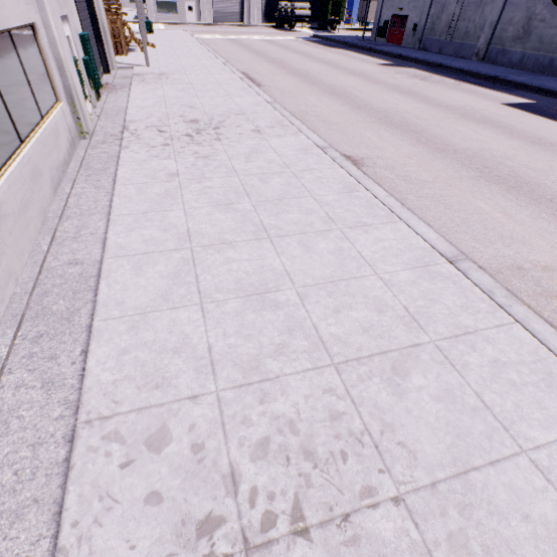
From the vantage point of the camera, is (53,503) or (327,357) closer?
(53,503)

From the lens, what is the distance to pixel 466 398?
326 cm

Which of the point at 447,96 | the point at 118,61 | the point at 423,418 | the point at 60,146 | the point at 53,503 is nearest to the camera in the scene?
the point at 53,503

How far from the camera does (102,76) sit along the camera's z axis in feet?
48.6

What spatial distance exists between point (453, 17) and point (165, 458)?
121ft

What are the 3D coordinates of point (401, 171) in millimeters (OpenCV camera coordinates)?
(3148, -2746, 8395)

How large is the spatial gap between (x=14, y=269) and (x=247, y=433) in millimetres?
3842

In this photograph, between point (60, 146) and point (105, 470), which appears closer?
point (105, 470)

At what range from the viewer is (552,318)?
4599 millimetres

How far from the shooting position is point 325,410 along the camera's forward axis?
10.0 ft

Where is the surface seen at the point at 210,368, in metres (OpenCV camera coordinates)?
(-0.71, 0.94, 3.32)

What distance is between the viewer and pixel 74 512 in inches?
91.4

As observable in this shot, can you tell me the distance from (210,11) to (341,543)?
6644 centimetres

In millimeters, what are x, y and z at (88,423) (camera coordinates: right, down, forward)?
(-1696, 1299, 2809)

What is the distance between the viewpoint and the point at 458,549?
2339mm

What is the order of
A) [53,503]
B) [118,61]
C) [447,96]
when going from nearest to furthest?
[53,503] < [447,96] < [118,61]

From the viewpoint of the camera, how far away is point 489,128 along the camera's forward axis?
39.2 feet

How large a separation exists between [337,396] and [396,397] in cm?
59

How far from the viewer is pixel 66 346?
3.58 meters

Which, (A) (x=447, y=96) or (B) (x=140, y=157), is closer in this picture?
(B) (x=140, y=157)

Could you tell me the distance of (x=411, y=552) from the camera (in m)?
2.30

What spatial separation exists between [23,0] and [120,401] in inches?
310

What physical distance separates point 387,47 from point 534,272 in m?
34.2
